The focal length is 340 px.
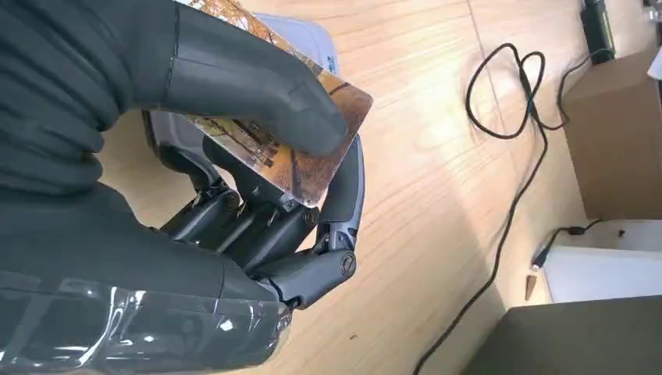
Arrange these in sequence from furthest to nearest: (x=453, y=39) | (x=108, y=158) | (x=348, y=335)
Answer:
1. (x=453, y=39)
2. (x=348, y=335)
3. (x=108, y=158)

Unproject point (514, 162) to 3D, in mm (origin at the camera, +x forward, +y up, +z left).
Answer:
(387, 32, -210)

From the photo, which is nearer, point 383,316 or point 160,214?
point 160,214

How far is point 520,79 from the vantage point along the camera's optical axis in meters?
0.406

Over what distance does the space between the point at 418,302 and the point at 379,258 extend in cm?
5.9

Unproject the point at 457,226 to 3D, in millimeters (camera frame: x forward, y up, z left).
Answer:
(319, -35, -118)

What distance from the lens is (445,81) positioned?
1.048 feet

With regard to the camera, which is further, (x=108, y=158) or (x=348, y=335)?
(x=348, y=335)

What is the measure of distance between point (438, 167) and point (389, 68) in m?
0.099

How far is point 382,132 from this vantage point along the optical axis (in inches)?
10.59

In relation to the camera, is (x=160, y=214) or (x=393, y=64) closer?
(x=160, y=214)

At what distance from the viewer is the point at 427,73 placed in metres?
0.305

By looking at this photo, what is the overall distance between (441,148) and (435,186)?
0.037 m

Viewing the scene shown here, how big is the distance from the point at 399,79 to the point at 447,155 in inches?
3.40

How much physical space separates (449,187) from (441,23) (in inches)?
6.17

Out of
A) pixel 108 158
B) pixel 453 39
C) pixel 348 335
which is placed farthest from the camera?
pixel 453 39

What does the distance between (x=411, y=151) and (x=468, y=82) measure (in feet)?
0.389

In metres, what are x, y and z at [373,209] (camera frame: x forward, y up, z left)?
(0.260, -0.015, -0.032)

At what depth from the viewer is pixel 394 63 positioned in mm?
280

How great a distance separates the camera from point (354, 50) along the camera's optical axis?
0.256m

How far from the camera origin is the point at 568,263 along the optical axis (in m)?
0.366

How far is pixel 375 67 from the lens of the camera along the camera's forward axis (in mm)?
268

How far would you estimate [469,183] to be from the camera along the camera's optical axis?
0.334 meters
